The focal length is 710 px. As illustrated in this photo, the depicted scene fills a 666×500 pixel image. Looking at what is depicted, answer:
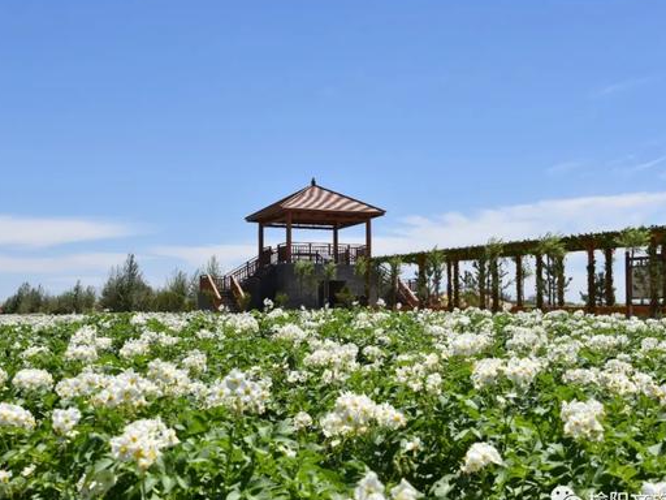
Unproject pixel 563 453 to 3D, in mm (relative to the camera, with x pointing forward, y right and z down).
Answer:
(3291, 1070, 944)

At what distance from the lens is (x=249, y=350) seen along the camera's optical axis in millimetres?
6979

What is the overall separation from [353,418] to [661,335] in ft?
25.5

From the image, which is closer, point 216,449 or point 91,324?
point 216,449

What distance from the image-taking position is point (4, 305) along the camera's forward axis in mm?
39379

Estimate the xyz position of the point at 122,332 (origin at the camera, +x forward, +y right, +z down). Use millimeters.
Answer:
(9394, -2795, 1100)

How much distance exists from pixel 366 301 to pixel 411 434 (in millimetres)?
30718

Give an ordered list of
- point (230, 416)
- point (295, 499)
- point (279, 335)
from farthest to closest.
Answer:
point (279, 335) > point (230, 416) > point (295, 499)

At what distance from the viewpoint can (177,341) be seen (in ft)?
24.5

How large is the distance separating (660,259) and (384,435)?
74.6 feet

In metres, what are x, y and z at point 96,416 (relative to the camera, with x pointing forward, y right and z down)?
(3.78, -1.27, 0.89)

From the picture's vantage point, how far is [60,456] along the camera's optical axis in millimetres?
3351

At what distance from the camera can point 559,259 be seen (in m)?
25.7

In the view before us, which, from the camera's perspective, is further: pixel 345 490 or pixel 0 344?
pixel 0 344

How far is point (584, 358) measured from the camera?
652 centimetres

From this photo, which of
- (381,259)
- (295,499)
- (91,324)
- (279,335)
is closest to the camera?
(295,499)

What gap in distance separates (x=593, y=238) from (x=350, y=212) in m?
11.3

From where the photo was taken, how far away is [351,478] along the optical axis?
313 centimetres

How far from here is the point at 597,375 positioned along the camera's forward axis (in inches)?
204

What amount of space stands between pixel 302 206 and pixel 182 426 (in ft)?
93.8

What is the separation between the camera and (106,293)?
34487mm

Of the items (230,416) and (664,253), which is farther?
(664,253)

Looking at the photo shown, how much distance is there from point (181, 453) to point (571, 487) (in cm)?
163
